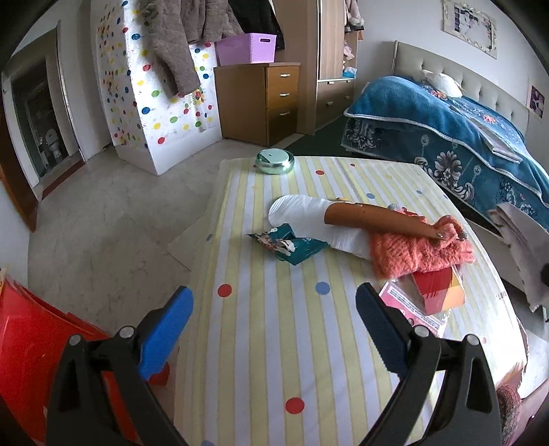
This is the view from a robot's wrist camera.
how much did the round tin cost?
Can't tell from a photo.
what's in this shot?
A gripper's view of a striped table in a bedroom, with a round tin, a teal wrapper, a coral cloth and a few other items on it, and a bed behind.
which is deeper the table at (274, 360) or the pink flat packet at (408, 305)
The pink flat packet
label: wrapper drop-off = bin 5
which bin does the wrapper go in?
It goes in bin 5.
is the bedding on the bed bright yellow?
No, the bedding is blue with a pattern.
